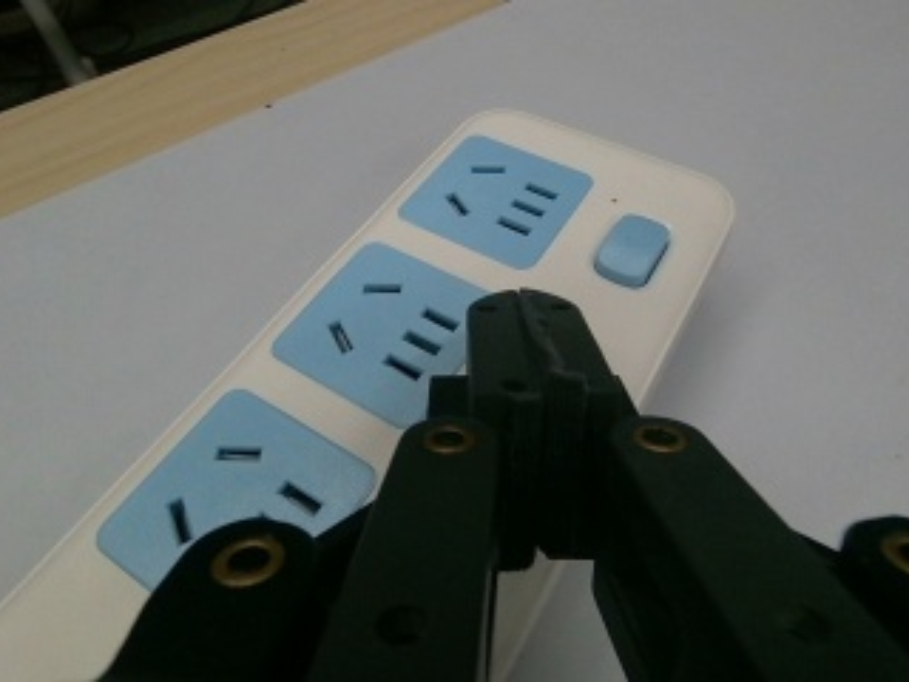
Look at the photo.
The distance from the camera to the power strip is 12.7 cm.
To fit around the small blue switch, the fingers should spread 1.2 cm.
